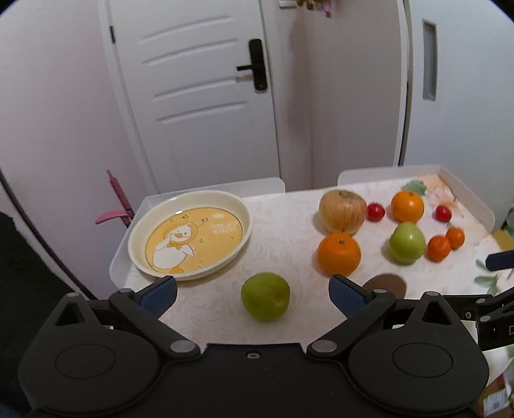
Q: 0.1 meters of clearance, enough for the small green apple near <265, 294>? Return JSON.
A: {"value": true}
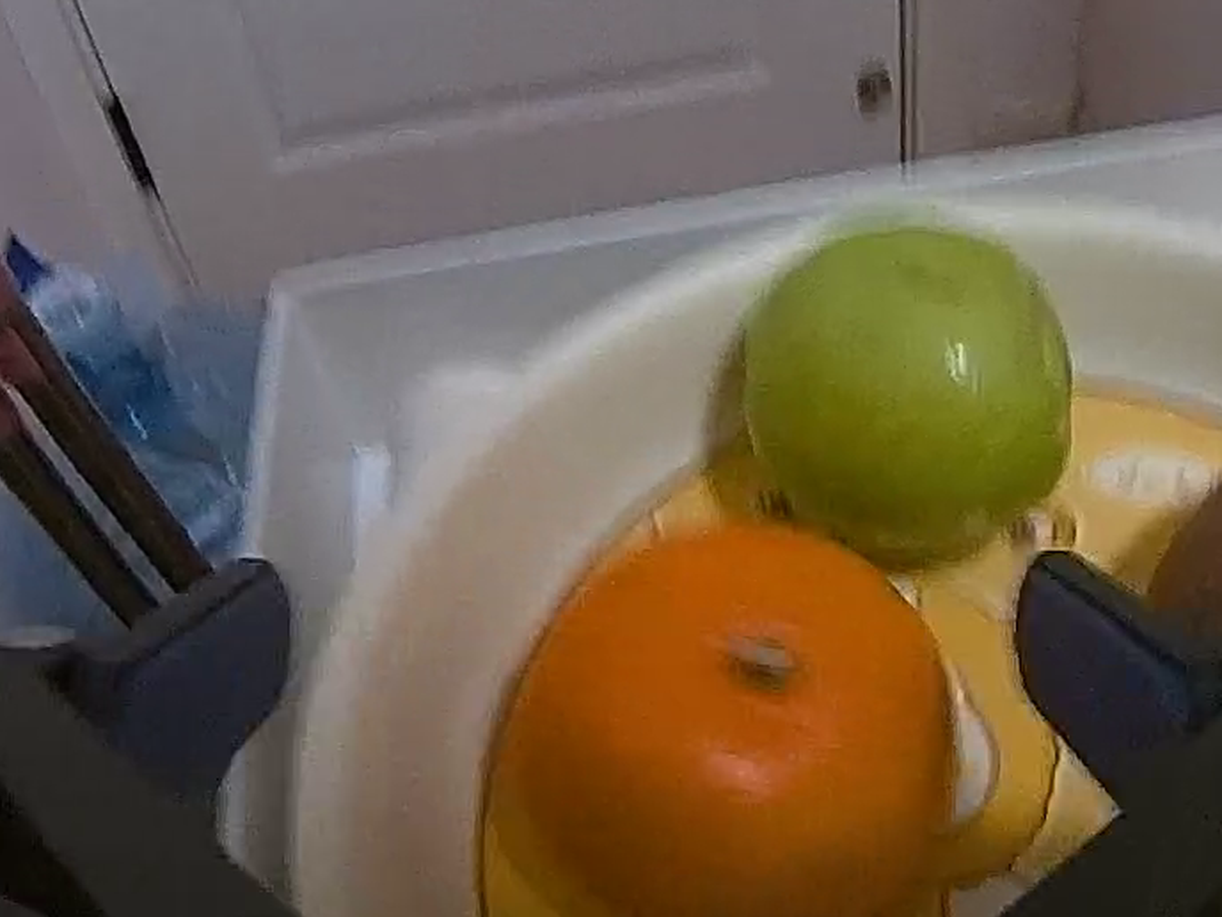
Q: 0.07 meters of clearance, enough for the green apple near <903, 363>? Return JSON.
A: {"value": true}
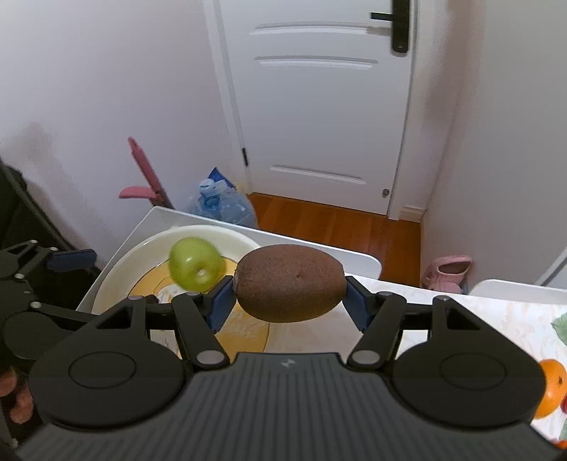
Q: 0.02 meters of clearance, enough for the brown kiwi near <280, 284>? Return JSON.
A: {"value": false}
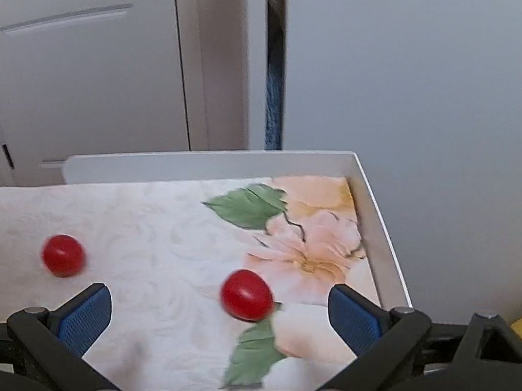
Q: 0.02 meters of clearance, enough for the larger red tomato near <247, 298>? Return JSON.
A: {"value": false}
